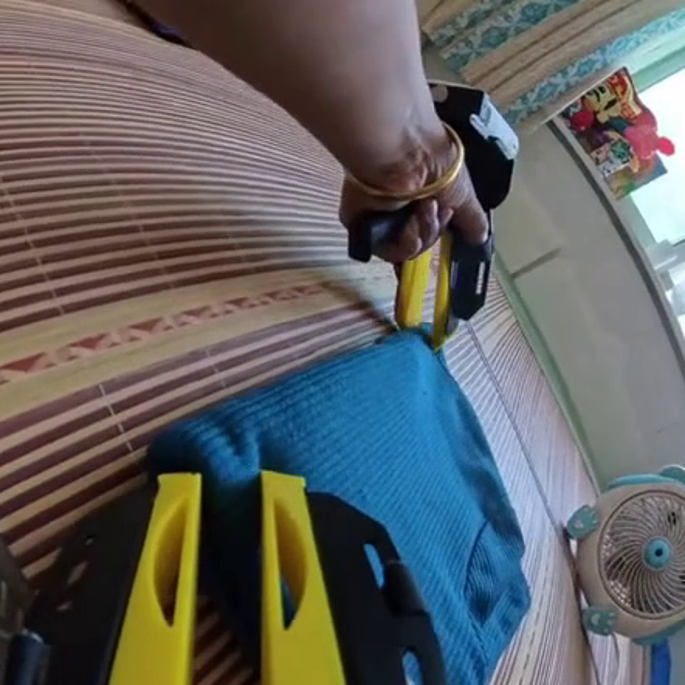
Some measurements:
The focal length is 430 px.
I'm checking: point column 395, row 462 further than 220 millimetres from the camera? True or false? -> True.
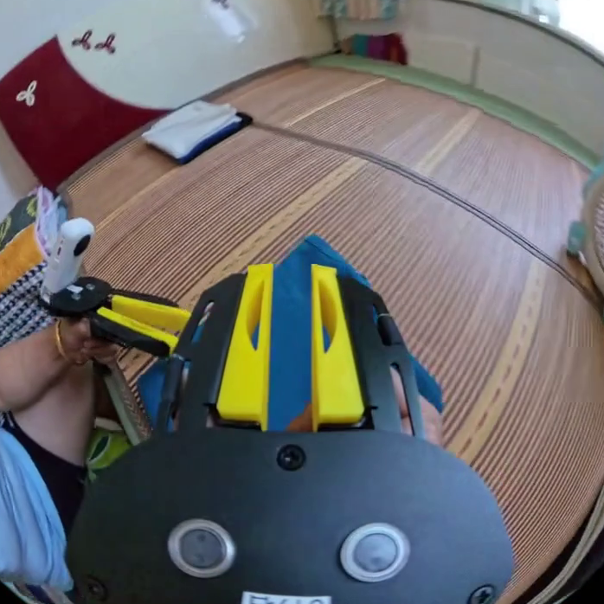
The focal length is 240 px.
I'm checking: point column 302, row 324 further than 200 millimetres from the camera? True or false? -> True.
